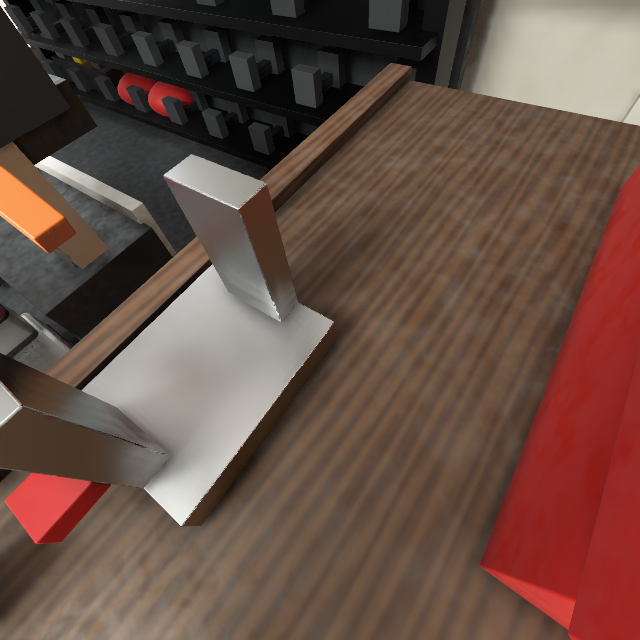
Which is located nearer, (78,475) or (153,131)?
(78,475)

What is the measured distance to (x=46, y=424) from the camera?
0.220m

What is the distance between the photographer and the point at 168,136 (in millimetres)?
2509

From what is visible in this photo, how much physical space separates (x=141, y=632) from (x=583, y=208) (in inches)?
32.96

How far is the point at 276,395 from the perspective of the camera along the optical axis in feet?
1.271

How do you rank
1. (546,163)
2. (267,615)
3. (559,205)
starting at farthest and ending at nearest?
1. (546,163)
2. (559,205)
3. (267,615)

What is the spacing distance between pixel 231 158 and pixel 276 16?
1046 mm

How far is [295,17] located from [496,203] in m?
1.260

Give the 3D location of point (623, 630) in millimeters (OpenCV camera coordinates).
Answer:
(114, 117, 123)

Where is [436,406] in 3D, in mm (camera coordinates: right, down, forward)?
(147, 109, 412)

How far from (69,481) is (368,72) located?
1.931 meters

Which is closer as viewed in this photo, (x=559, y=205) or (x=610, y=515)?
(x=610, y=515)

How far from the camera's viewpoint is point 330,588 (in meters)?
0.330

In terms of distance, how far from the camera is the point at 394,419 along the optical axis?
16.11 inches

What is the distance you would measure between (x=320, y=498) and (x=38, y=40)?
370.7cm

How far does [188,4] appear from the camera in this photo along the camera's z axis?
1521mm

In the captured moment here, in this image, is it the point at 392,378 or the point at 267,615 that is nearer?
the point at 267,615

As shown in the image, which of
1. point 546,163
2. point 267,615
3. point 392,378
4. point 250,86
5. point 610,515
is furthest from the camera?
point 250,86

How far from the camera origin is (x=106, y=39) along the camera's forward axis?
202.8cm

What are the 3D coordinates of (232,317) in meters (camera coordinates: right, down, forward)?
(-0.120, -0.003, 0.451)

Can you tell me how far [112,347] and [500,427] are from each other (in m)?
0.526

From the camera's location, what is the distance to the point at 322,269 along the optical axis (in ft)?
1.789

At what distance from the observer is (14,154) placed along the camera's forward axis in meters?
0.755
